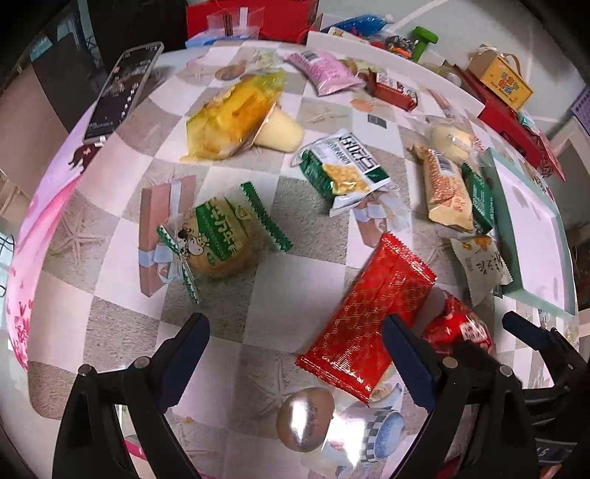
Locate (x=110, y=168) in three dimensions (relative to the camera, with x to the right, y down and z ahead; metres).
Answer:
(-0.156, -0.072, 0.135)

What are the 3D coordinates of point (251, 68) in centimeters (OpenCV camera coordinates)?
(-6.0, -26.1, 23.5)

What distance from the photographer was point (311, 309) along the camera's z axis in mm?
147

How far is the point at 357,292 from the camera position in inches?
5.78

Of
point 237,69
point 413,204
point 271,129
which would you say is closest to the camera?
point 271,129

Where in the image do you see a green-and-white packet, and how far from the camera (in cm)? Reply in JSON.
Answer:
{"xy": [343, 170], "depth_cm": 15.6}

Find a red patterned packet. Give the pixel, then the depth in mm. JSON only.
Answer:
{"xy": [369, 317], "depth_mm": 140}

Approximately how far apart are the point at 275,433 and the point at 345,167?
0.640ft

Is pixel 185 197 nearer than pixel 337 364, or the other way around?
pixel 337 364

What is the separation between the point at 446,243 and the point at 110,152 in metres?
0.313

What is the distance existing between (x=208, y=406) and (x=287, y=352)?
67 millimetres

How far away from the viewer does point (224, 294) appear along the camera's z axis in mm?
143

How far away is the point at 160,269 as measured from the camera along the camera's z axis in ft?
0.473

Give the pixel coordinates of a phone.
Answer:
(122, 92)

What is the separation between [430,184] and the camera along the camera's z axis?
0.577 feet

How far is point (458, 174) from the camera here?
0.171m

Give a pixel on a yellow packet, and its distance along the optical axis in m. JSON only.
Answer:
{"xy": [232, 114], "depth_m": 0.143}

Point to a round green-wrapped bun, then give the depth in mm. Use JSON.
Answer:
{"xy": [218, 240], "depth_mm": 134}

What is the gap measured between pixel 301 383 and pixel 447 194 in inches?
7.47

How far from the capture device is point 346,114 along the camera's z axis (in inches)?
8.60

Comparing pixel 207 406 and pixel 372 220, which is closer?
pixel 207 406

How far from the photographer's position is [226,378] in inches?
4.95
